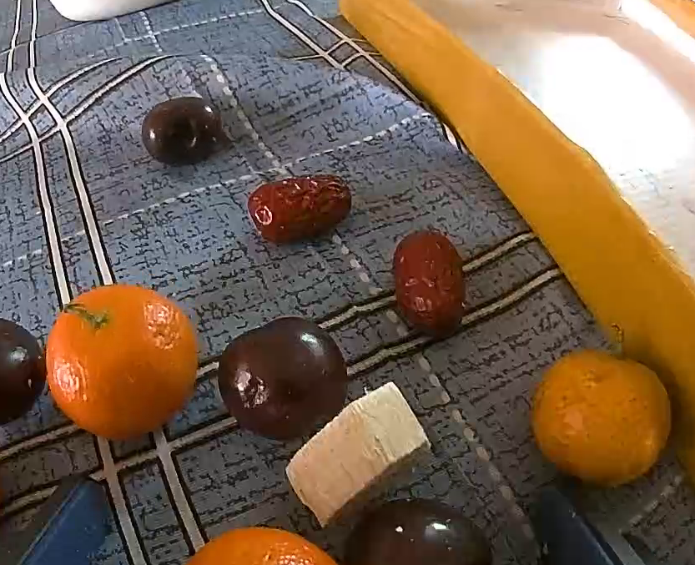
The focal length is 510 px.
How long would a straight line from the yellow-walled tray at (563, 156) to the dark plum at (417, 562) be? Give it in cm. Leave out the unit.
10.7
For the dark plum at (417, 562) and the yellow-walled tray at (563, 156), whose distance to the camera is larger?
yellow-walled tray
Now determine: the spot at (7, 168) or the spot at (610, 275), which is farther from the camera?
spot at (7, 168)
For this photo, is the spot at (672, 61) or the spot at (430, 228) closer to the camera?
spot at (430, 228)
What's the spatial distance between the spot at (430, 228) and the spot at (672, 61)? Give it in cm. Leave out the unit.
24.3
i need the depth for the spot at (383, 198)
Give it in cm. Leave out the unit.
17.2
